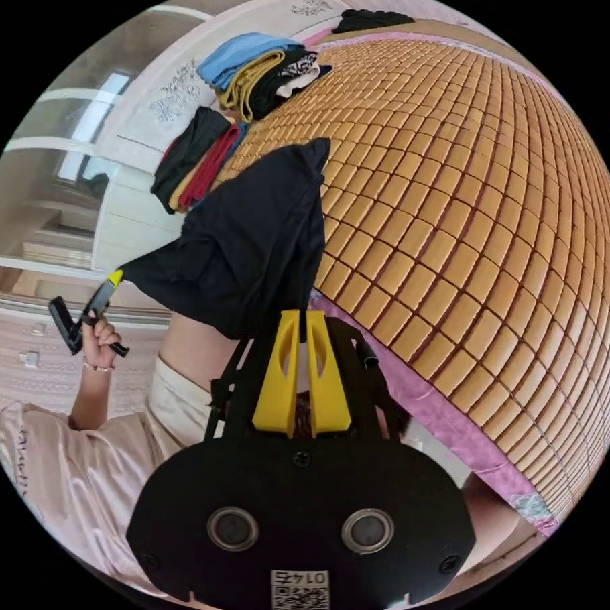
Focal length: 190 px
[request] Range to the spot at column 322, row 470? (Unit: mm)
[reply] Around 39 mm
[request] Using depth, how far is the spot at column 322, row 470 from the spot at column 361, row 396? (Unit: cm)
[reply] Around 3.2 cm
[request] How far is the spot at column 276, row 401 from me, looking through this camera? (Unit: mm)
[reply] Around 64 mm
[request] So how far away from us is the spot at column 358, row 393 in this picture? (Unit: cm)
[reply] Around 6.7 cm
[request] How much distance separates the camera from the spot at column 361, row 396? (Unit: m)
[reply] Around 0.065 m
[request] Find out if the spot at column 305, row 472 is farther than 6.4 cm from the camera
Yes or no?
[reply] No
